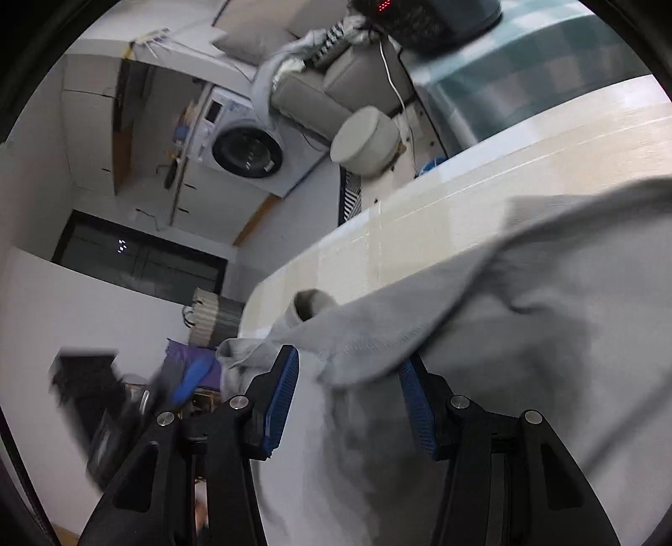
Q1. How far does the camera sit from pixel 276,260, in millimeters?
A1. 1744mm.

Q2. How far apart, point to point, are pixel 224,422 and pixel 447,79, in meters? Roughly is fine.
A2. 0.51m.

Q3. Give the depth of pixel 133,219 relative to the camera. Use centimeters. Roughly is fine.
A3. 210cm.

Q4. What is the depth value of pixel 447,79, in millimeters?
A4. 306mm.

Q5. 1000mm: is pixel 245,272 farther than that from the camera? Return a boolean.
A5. True

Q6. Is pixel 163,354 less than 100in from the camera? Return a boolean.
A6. True

